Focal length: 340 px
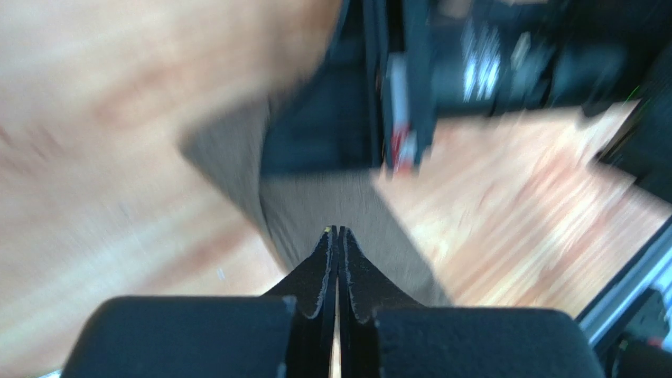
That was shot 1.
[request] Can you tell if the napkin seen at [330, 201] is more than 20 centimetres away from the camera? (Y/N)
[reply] Y
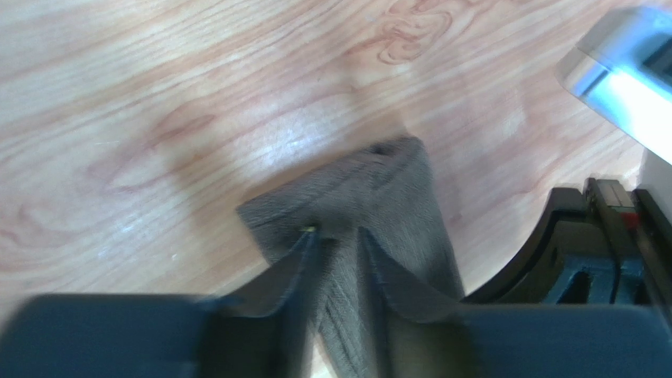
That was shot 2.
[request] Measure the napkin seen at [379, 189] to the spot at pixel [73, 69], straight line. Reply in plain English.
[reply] The distance from the napkin seen at [379, 189] to the spot at pixel [73, 69] is 12.9 centimetres.
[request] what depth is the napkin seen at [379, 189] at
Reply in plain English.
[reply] Looking through the camera, the napkin seen at [379, 189] is about 16.9 centimetres away.
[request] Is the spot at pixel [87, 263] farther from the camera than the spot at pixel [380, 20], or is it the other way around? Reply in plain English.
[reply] Between the spot at pixel [87, 263] and the spot at pixel [380, 20], the object deeper in the scene is the spot at pixel [380, 20].
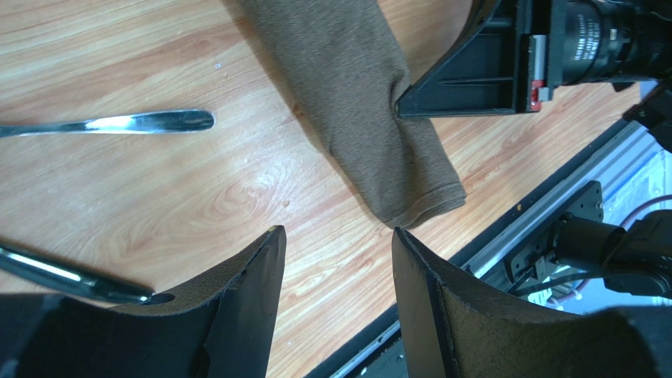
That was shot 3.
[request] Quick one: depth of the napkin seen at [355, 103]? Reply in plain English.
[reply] In camera coordinates, the napkin seen at [355, 103] has a depth of 25.9 centimetres.
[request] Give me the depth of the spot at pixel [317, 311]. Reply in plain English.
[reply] The camera's distance to the spot at pixel [317, 311] comes out to 28.9 centimetres.
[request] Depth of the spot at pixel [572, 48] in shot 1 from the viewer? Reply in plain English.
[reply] The spot at pixel [572, 48] in shot 1 sits 14.9 centimetres from the camera.
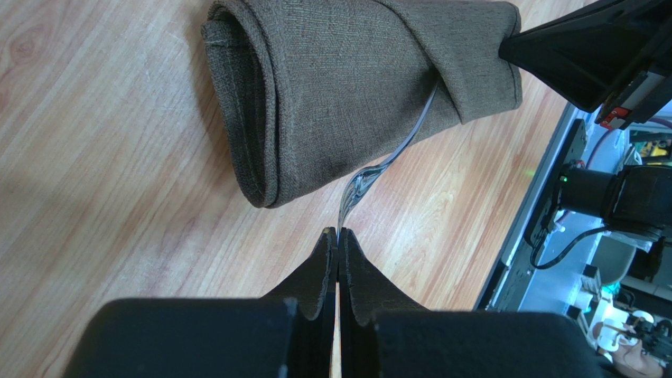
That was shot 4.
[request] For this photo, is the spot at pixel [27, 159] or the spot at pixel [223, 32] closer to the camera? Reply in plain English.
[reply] Between the spot at pixel [27, 159] and the spot at pixel [223, 32], the one that comes first in depth is the spot at pixel [27, 159].
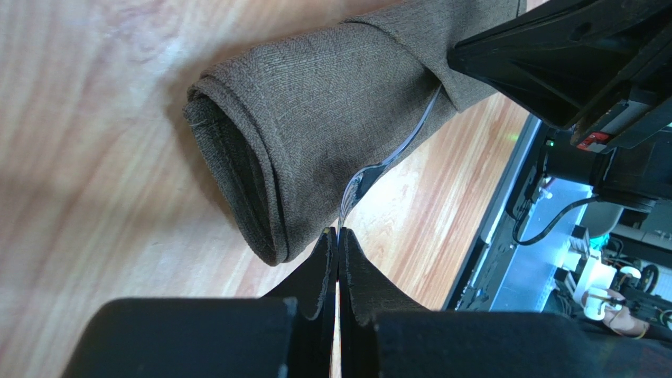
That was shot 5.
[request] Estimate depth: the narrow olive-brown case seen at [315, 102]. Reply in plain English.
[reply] The camera is separated from the narrow olive-brown case seen at [315, 102] by 15.2 centimetres.
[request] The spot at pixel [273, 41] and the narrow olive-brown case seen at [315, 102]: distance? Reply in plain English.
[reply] Going straight from the spot at pixel [273, 41] to the narrow olive-brown case seen at [315, 102] covers 3.2 centimetres.
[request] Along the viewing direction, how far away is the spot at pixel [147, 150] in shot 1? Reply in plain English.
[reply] The spot at pixel [147, 150] in shot 1 appears at a camera distance of 19.0 centimetres.
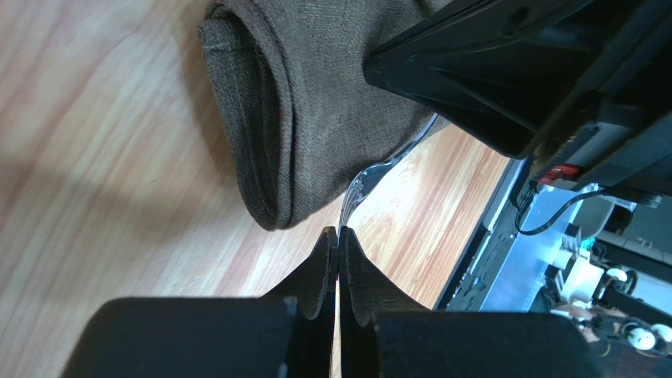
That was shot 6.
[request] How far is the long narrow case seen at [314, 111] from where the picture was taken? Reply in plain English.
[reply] The long narrow case seen at [314, 111] appears at a camera distance of 14.1 centimetres.
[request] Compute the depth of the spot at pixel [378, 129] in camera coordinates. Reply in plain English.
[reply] The range from the camera to the spot at pixel [378, 129] is 17.2 centimetres.
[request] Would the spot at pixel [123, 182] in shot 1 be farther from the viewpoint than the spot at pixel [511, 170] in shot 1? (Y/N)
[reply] N
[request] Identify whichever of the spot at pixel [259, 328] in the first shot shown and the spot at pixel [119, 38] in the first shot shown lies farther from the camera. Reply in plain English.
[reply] Of the spot at pixel [259, 328] in the first shot shown and the spot at pixel [119, 38] in the first shot shown, the one with the larger depth is the spot at pixel [119, 38] in the first shot shown.
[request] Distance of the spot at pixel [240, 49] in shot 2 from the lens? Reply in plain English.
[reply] The camera is separated from the spot at pixel [240, 49] in shot 2 by 13.8 centimetres.
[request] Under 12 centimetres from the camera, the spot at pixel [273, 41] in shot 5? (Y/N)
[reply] N
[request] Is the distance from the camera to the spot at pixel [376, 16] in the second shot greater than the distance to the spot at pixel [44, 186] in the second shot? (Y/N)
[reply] Y
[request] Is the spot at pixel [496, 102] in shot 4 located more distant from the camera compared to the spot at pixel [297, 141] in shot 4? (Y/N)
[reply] Y
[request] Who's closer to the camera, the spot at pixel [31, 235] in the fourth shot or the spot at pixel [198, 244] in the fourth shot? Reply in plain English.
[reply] Of the spot at pixel [31, 235] in the fourth shot and the spot at pixel [198, 244] in the fourth shot, the shallower in depth is the spot at pixel [31, 235] in the fourth shot.
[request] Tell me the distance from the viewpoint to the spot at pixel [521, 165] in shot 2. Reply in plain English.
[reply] From where the picture was taken, the spot at pixel [521, 165] in shot 2 is about 20.8 centimetres away.
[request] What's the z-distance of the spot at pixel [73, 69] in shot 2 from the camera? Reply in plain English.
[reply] From where the picture was taken, the spot at pixel [73, 69] in shot 2 is about 11.9 centimetres away.
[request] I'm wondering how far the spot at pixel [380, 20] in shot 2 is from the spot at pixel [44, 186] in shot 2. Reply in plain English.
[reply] The distance from the spot at pixel [44, 186] in shot 2 to the spot at pixel [380, 20] in shot 2 is 15.0 centimetres.
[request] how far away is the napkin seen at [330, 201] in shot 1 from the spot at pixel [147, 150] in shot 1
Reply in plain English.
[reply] distance from the spot at pixel [147, 150] in shot 1 to the napkin seen at [330, 201] in shot 1 is roughly 11.5 centimetres
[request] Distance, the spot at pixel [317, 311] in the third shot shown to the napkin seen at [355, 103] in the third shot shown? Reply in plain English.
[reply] Straight-line distance, the spot at pixel [317, 311] in the third shot shown to the napkin seen at [355, 103] in the third shot shown: 17.4 centimetres.
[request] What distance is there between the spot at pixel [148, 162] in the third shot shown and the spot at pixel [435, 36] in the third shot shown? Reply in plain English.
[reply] The spot at pixel [435, 36] in the third shot shown lies at a distance from the spot at pixel [148, 162] in the third shot shown of about 25.1 centimetres.
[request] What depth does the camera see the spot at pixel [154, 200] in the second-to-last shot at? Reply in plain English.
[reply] The distance between the lens and the spot at pixel [154, 200] in the second-to-last shot is 13.4 centimetres.
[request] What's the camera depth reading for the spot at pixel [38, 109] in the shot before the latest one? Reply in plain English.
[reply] Seen from the camera, the spot at pixel [38, 109] in the shot before the latest one lies at a depth of 10.4 centimetres.
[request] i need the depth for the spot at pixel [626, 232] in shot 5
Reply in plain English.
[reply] The range from the camera to the spot at pixel [626, 232] in shot 5 is 332.9 centimetres.
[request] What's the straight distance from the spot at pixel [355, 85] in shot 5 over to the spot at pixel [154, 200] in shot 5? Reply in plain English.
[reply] The spot at pixel [154, 200] in shot 5 lies at a distance from the spot at pixel [355, 85] in shot 5 of about 10.2 centimetres.
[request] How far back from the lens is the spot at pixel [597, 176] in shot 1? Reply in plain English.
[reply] From where the picture was taken, the spot at pixel [597, 176] in shot 1 is about 35.7 centimetres away.
